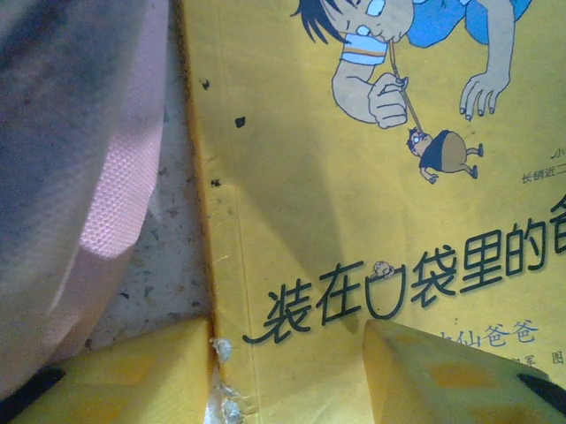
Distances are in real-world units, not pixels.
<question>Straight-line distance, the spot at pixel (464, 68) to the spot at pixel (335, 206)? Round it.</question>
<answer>2 inches</answer>
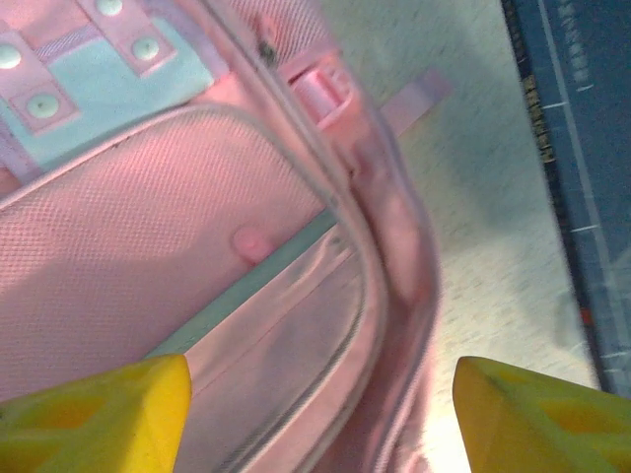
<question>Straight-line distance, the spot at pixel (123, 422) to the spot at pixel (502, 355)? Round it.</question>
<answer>11 inches</answer>
